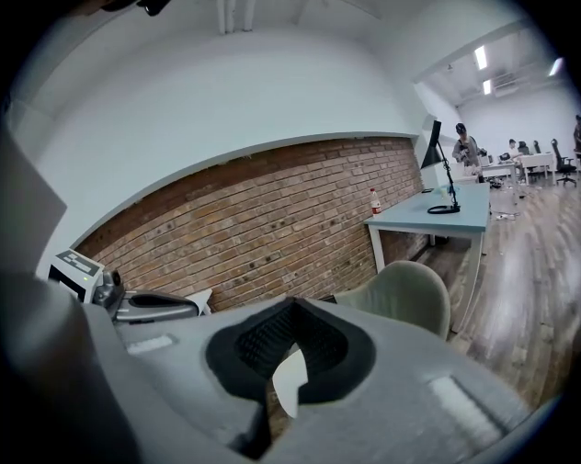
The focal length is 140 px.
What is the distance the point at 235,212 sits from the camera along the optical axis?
2.565 feet

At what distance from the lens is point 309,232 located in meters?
0.915

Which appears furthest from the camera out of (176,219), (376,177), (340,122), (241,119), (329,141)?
(376,177)

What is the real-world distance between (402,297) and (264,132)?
953mm

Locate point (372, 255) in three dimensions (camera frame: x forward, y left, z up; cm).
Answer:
(109.2, -71.3, -21.0)

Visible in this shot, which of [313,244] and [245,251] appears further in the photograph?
[313,244]

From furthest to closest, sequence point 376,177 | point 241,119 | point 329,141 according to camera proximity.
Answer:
point 376,177 → point 329,141 → point 241,119

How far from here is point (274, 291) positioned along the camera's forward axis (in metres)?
0.882

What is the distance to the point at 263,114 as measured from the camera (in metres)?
0.645

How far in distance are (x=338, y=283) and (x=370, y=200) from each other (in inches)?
28.38

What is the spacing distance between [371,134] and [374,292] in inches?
47.57

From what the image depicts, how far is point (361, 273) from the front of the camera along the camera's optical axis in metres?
1.073

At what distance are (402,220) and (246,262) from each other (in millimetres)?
998

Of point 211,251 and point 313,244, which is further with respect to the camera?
point 313,244

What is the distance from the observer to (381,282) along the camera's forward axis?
420 mm

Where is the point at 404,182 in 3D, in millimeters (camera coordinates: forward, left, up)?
(1170, -1196, 520)

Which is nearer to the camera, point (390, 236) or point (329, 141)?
point (329, 141)

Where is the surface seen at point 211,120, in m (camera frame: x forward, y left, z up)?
(0.573, 0.430, 0.606)

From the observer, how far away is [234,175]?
0.761 m

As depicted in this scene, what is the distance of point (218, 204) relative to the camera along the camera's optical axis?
29.53 inches

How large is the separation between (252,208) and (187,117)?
664mm

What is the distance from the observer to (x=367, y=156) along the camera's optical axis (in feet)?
3.324

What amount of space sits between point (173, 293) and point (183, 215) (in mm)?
512
